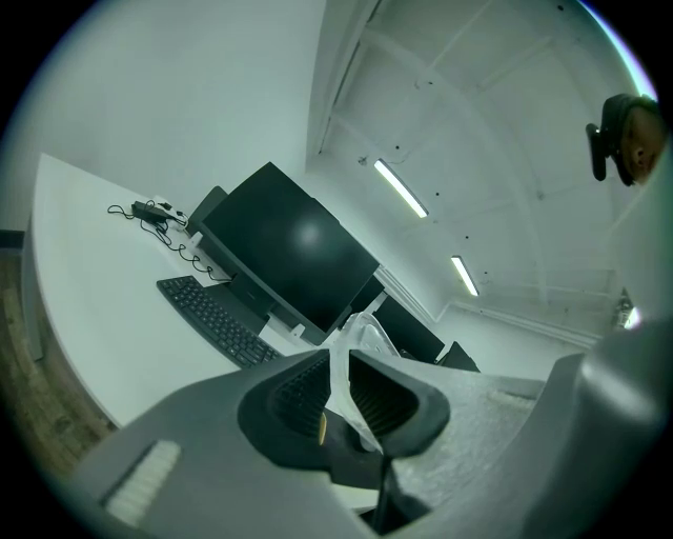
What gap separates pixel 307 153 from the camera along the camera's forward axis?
8.456ft

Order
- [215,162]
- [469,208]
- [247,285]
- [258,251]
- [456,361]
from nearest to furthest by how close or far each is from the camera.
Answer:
[258,251]
[247,285]
[456,361]
[215,162]
[469,208]

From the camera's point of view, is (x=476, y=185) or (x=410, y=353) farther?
(x=476, y=185)

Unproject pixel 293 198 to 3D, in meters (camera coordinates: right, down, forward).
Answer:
(-0.138, -0.228, 0.470)

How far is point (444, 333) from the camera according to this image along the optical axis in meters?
3.063

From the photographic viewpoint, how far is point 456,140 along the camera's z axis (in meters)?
1.382

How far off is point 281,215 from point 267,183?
0.397 feet

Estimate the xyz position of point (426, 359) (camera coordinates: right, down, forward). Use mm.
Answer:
(602, 605, 910)

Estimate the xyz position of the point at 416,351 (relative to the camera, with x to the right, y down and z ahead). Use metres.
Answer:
(0.522, 0.531, 0.914)

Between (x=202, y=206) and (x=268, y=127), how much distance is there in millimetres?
1636

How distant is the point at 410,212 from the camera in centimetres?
285.1

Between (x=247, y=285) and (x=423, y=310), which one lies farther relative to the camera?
(x=423, y=310)

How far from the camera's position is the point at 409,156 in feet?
6.674

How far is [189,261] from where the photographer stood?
1.326 ft

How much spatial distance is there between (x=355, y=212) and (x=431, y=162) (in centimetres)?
169.3

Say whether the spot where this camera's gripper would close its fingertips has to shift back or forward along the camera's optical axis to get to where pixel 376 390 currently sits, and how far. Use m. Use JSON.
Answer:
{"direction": "back", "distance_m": 0.038}

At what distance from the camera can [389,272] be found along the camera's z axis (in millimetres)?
3205

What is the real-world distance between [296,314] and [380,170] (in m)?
2.423

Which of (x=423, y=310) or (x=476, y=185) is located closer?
(x=476, y=185)

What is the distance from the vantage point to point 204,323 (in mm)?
269

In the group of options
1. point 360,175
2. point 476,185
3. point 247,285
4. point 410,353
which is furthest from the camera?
point 360,175

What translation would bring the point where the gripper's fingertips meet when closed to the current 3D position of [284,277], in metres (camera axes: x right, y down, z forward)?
(-0.164, -0.032, 0.343)

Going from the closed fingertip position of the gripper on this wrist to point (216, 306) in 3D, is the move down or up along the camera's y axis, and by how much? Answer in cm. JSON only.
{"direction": "down", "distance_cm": 4.0}

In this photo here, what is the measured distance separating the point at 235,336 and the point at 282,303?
0.528 feet

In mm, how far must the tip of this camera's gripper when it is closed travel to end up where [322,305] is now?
379

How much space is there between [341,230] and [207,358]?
48.1 cm

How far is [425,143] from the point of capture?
5.619 ft
